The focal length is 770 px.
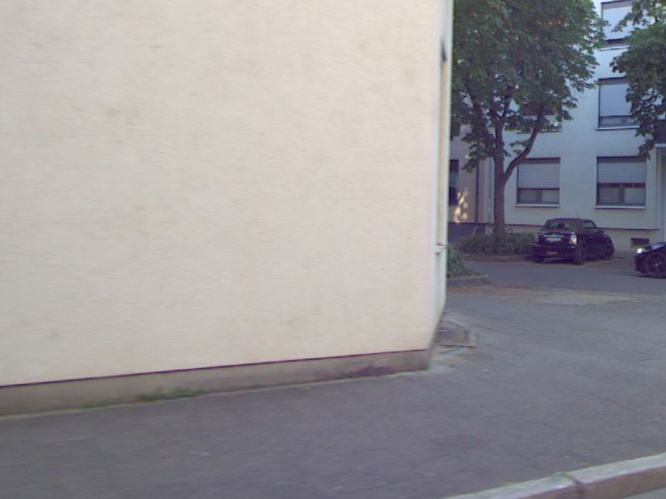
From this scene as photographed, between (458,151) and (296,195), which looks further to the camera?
(458,151)

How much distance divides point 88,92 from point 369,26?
86.8 inches

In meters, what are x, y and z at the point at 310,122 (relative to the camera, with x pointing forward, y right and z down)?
(6.24, -0.16, -0.97)

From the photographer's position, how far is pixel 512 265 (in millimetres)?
20384

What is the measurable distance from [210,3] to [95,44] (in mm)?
843

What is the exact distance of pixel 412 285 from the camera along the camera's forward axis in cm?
669

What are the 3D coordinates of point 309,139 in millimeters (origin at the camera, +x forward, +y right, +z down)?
(6253, -168, -838)

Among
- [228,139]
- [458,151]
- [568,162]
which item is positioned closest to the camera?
[228,139]

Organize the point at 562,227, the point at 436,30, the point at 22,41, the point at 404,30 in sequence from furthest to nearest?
1. the point at 562,227
2. the point at 436,30
3. the point at 404,30
4. the point at 22,41

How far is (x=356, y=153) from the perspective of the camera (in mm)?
6402

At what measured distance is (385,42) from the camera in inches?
254

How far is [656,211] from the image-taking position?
2758cm

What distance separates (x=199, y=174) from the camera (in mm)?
5953

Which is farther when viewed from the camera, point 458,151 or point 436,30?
point 458,151

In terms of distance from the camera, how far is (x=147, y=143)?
577 cm

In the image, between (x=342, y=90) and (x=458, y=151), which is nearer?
(x=342, y=90)

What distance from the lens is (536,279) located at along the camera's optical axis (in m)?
16.4

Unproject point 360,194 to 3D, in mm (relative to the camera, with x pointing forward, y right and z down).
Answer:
(6451, 233, -438)

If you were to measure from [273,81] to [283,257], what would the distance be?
131 centimetres

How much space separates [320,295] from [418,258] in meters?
0.94

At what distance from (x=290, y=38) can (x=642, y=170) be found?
24.7 m

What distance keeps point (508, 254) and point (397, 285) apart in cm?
1899

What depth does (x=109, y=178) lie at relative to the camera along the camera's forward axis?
225 inches
